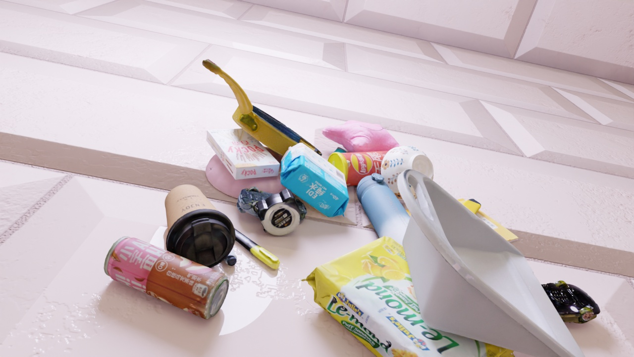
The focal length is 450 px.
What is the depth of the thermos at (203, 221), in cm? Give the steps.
Opposite edges: (196, 186), (196, 262)
Real size across the line of sight ≈ 10.9 cm
Size in pixels = 262 - 186 = 76 px
Distance = focal length × real size / size in pixels = 450 × 10.9 / 76 = 64.5 cm
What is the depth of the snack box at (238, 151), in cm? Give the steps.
Opposite edges: (207, 131), (278, 174)
Real size across the line of sight ≈ 15.5 cm
Size in pixels = √((278 - 207)² + (174 - 131)²) = 83 px
Distance = focal length × real size / size in pixels = 450 × 15.5 / 83 = 84.0 cm
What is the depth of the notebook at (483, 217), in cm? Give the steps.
Opposite edges: (464, 199), (516, 240)
Real size across the line of sight ≈ 12.5 cm
Size in pixels = √((516 - 464)² + (240 - 199)²) = 66 px
Distance = focal length × real size / size in pixels = 450 × 12.5 / 66 = 85.2 cm
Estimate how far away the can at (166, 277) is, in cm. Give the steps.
Opposite edges: (108, 250), (224, 299)
Real size across the line of sight ≈ 15.7 cm
Size in pixels = √((224 - 108)² + (299 - 250)²) = 126 px
Distance = focal length × real size / size in pixels = 450 × 15.7 / 126 = 56.1 cm
